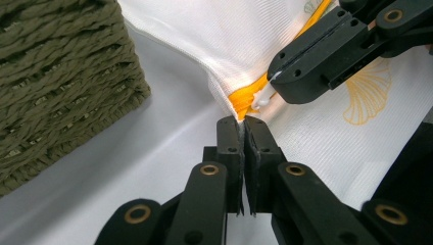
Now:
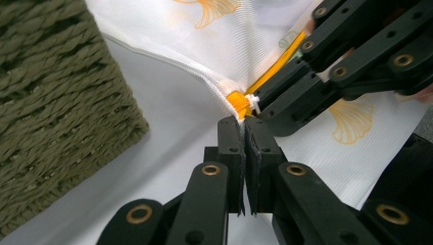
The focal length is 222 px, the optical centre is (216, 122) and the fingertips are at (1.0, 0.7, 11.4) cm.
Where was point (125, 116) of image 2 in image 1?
[124, 75]
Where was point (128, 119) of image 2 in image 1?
[127, 80]
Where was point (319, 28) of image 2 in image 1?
out of view
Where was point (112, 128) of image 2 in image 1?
[110, 89]
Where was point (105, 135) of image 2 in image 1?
[101, 96]
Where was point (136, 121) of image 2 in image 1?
[137, 83]
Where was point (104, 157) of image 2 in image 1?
[100, 123]
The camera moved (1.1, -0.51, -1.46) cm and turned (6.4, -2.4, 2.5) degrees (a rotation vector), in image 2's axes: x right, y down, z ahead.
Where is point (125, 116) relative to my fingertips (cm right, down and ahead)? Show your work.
Same point in image 1: (124, 75)
Lens distortion: small
Corrected for the turn = (124, 75) rotated by (-6.4, 2.4, -2.5) degrees = (135, 105)
Parallax in y = 105 − 116 = -11 px
Pixels from centre = 105 − 122 = -17 px
Depth = (focal length × move down − pixels from centre × move ahead) ÷ parallax = (222 × (-0.51) − (-17) × (-1.46)) ÷ (-11) = (-113.22 − 24.82) ÷ (-11) = -138.04 ÷ (-11) = 12.5 cm
Right of the camera = (x − centre x) × depth ÷ focal length = (125 − 216) × 12.5 ÷ 222 = -5.1 cm
Down from the camera = (y − centre y) × depth ÷ focal length = (116 − 122) × 12.5 ÷ 222 = -0.3 cm
From the fingertips = (right, down, depth) − fingertips = (-5.1, -0.3, 12.5) − (1.0, 0.7, 11.4) = (-6.1, -1.0, 1.1) cm
Is that point where the fingertips would close? no
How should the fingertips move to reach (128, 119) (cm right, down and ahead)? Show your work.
Same point in image 1: (127, 80)
Lens distortion: small
Corrected for the turn = (127, 80) rotated by (-6.4, 2.4, -2.5) degrees = (138, 109)
Parallax in x = 138 − 128 = 10 px
Pixels from centre = 138 − 216 = -78 px
Depth = (focal length × move right − pixels from centre × move ahead) ÷ parallax = (222 × 1.1 − (-78) × (-1.46)) ÷ 10 = (244.2 − 113.88) ÷ 10 = 130.32 ÷ 10 = 13.0 cm
Right of the camera = (x − centre x) × depth ÷ focal length = (128 − 216) × 13.0 ÷ 222 = -5.2 cm
Down from the camera = (y − centre y) × depth ÷ focal length = (119 − 122) × 13.0 ÷ 222 = -0.2 cm
From the fingertips = (right, down, depth) − fingertips = (-5.2, -0.2, 13.0) − (1.0, 0.7, 11.4) = (-6.2, -0.9, 1.6) cm
Is that point where the fingertips would close? no
